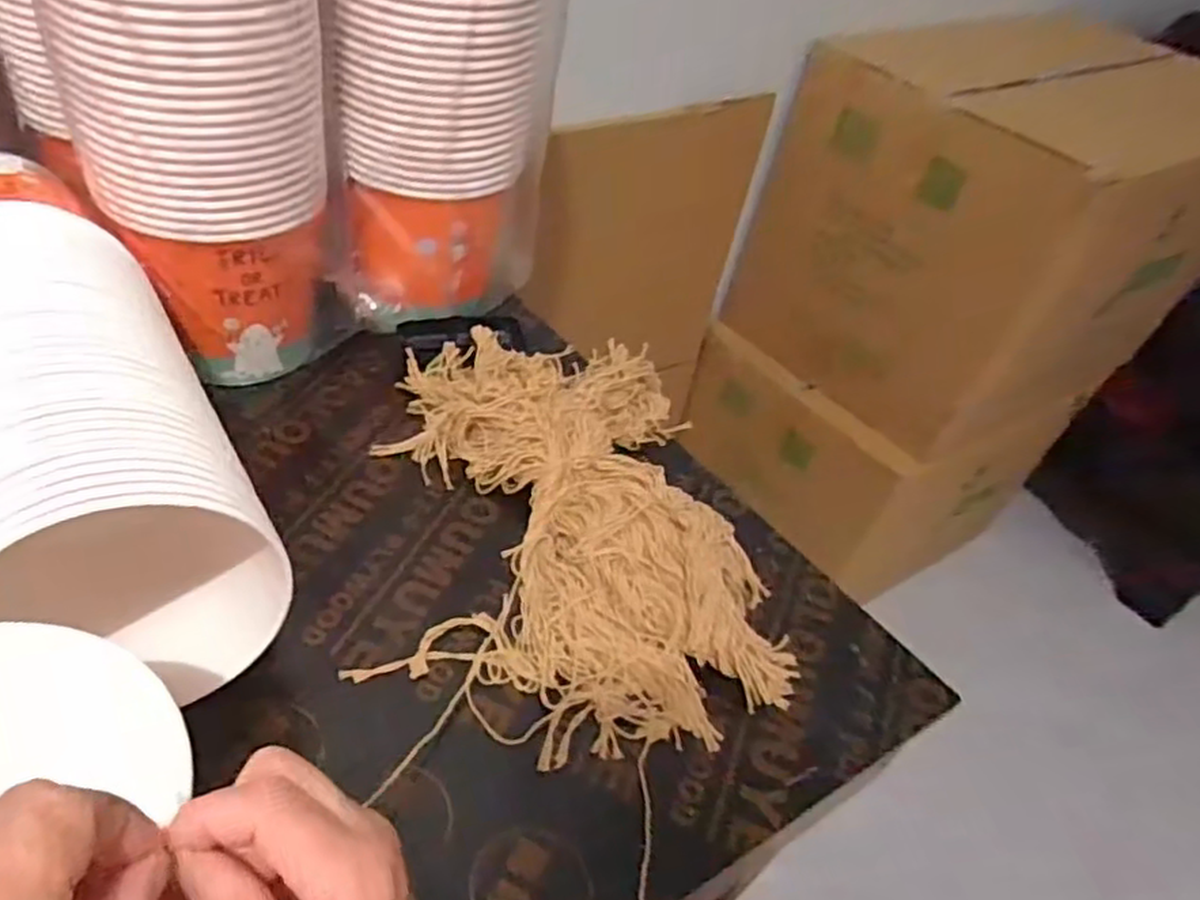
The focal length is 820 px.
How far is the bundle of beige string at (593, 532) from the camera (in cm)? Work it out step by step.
Opposite edges: (341, 675), (796, 675)
Real size ≈ 32.4 cm
Size in the image = 796 − 341 = 455 px
Depth = focal length × real size / size in the image = 820 × 32.4 / 455 = 58.4 cm
